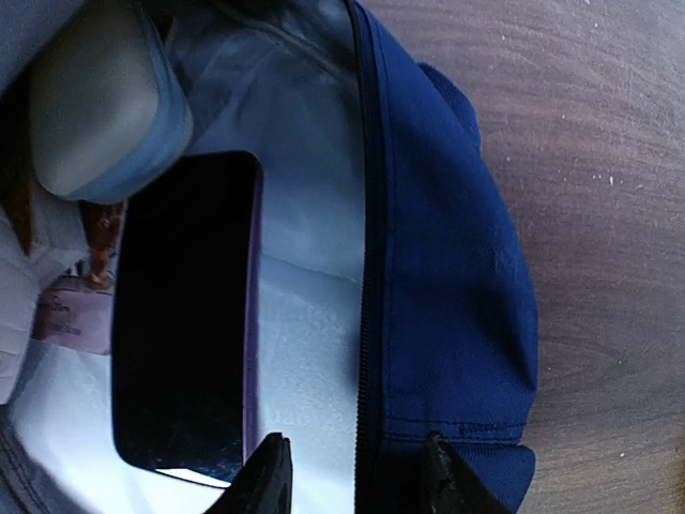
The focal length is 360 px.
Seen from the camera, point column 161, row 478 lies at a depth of 13.0 cm.
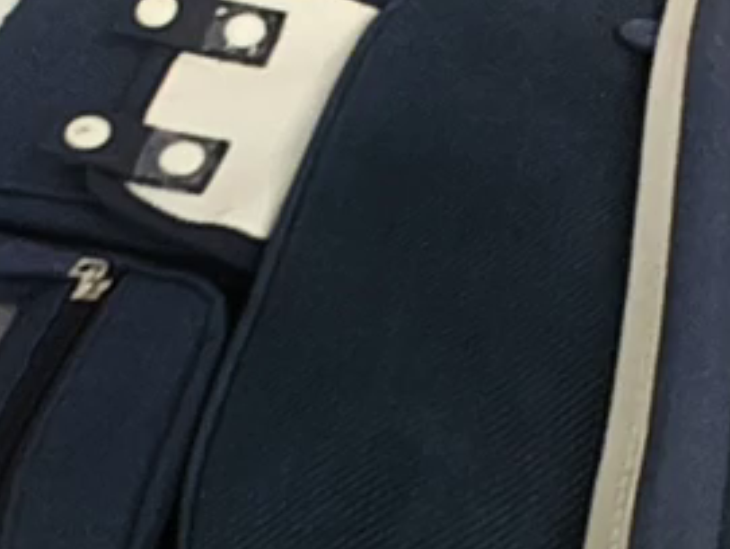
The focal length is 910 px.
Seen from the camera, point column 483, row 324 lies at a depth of 21.5 cm.
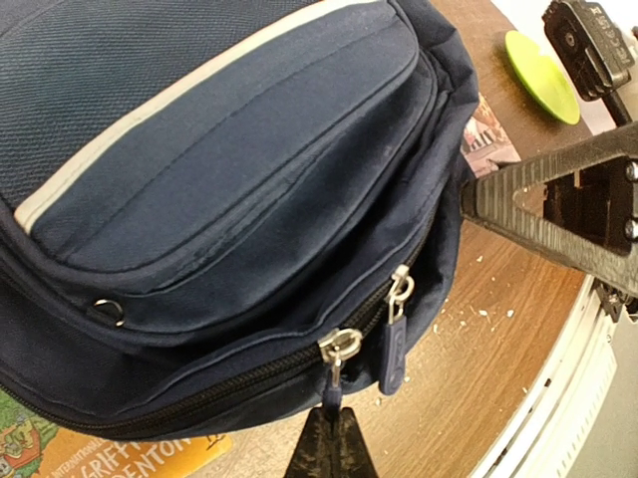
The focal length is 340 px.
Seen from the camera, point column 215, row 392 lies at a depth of 10.0 cm.
